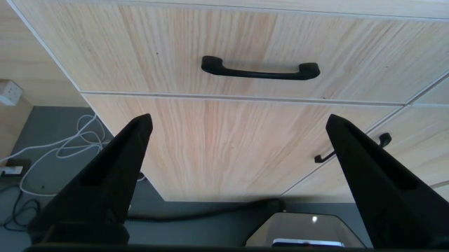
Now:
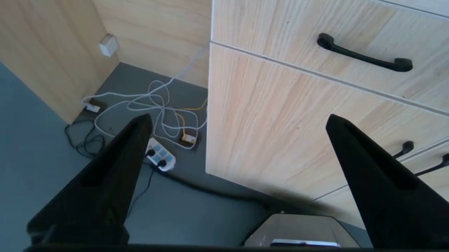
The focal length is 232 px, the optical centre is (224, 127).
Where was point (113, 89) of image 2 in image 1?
[32, 143]
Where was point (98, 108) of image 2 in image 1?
[20, 168]
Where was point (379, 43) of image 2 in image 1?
[275, 53]
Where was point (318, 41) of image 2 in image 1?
[202, 68]
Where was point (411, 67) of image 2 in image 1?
[318, 72]
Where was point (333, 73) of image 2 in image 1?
[240, 93]
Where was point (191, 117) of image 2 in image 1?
hidden
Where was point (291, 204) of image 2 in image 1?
[263, 203]
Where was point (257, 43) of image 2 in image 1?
[135, 82]
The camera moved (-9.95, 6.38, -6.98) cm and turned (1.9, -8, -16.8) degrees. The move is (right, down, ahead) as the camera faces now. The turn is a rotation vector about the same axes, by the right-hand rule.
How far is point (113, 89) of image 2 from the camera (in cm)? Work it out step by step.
Same point in image 1: (32, 143)
Lens distortion: small
Corrected for the turn = (32, 143) rotated by (-1.9, 8, 16.8) degrees = (83, 102)
Shift in x = 83 - 113 = -30 px
Pixels from centre = 83 - 224 = -141 px
Depth = (focal length * move right - pixels from centre * move ahead) / shift = (232 * (-9.95) - (-141) * (-6.98)) / (-30) = (-2308.4 - 984.18) / (-30) = -3292.58 / (-30) = 109.8 cm
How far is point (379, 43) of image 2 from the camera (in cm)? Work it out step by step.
Same point in image 1: (275, 53)
Lens distortion: small
Corrected for the turn = (275, 53) rotated by (-1.9, 8, 16.8) degrees = (328, 81)
Shift in x = 328 - 379 = -51 px
Pixels from centre = 328 - 224 = 104 px
Depth = (focal length * move right - pixels from centre * move ahead) / shift = (232 * (-9.95) - 104 * (-6.98)) / (-51) = (-2308.4 - (-725.92)) / (-51) = -1582.48 / (-51) = 31.0 cm
